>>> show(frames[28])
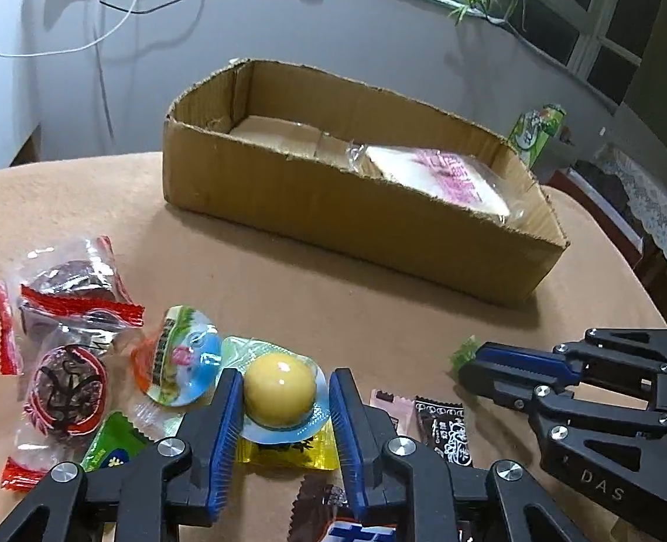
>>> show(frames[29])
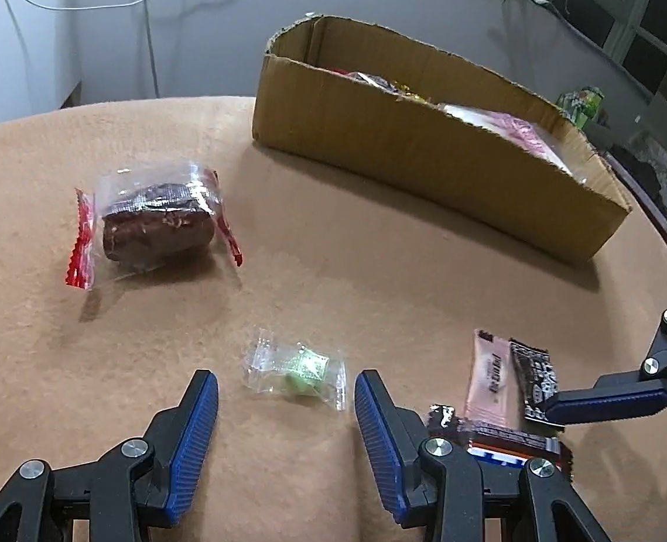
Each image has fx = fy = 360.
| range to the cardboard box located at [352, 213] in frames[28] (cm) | 19.2 |
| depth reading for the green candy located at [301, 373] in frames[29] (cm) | 12.6 |
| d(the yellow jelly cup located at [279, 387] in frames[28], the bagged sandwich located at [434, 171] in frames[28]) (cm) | 20.5 |
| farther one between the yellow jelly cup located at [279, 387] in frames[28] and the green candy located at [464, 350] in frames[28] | green candy |
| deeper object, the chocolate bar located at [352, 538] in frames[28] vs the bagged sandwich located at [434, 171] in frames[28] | bagged sandwich |
